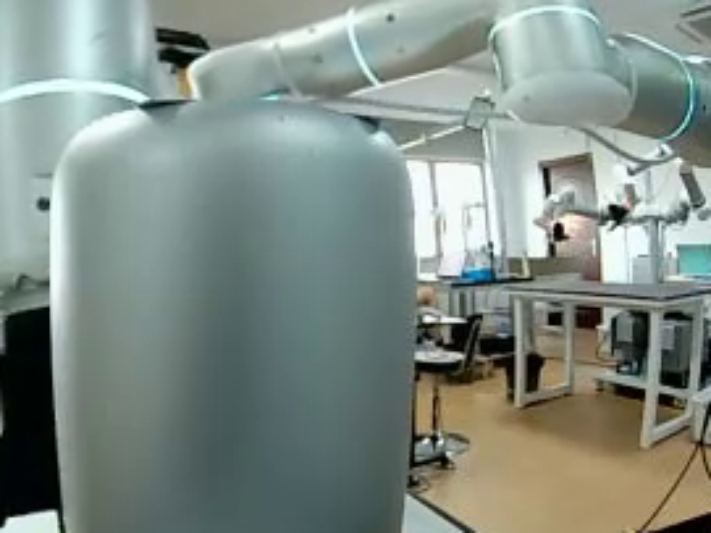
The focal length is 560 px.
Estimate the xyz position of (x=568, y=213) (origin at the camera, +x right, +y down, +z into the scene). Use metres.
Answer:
(1.415, -0.373, 3.481)

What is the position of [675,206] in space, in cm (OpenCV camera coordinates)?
(212.9, -45.5, 321.0)

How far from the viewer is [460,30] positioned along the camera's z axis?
22.48 inches

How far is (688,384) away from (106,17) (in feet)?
11.868

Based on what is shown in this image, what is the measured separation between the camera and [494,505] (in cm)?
202.8

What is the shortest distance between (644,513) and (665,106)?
1.848 m

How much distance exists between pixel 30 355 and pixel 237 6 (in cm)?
360.3

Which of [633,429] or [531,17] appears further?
[633,429]

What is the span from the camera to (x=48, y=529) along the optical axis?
1.354ft

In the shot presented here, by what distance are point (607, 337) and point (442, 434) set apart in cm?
277.0

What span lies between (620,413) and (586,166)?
148.96 inches

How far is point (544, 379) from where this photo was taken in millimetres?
3887

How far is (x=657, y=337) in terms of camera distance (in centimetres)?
246.8

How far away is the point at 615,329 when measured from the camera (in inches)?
142.29

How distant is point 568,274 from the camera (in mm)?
5837

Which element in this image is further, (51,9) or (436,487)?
(436,487)

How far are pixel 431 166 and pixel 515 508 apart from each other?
4.089m

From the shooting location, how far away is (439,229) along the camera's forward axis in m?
5.551

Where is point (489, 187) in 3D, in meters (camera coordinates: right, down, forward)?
(1.434, -0.847, 5.753)

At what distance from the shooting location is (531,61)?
1.637 ft

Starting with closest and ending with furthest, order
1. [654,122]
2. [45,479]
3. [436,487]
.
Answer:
[45,479] → [654,122] → [436,487]

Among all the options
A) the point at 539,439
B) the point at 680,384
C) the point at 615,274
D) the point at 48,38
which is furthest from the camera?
the point at 615,274

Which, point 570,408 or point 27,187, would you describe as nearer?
point 27,187
